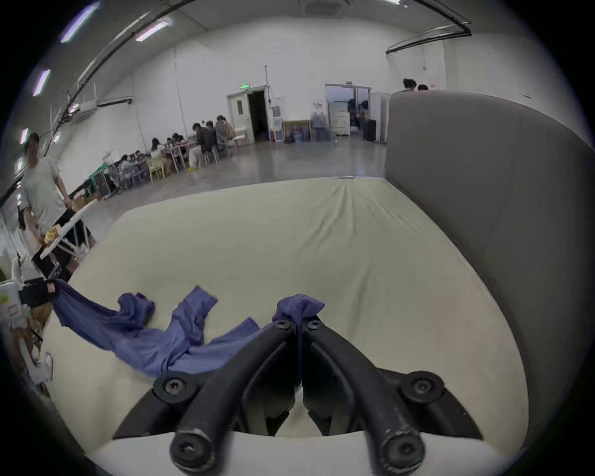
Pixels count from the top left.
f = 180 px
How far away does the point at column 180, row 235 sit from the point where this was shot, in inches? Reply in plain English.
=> The z-distance from the camera to the point at column 180, row 235 is 24.7 inches.
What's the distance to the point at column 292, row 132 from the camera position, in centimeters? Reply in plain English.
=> The point at column 292, row 132 sits 525.3 centimeters from the camera.
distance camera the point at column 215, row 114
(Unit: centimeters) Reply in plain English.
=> Seen from the camera, the point at column 215, row 114 lies at a depth of 499.6 centimeters.
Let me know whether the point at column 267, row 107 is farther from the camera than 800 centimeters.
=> No
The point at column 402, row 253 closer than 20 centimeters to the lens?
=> No
